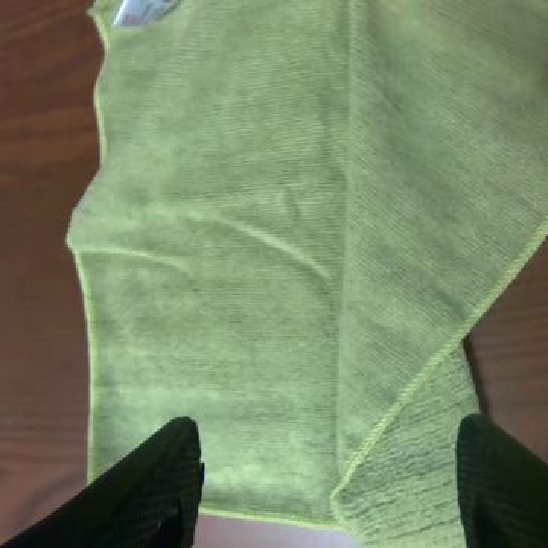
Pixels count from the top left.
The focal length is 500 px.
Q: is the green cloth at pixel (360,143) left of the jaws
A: no
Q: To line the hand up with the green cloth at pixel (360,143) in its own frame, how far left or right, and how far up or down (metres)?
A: right 0.016 metres, up 0.029 metres
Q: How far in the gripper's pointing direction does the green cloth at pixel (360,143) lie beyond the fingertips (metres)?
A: roughly 0.166 metres
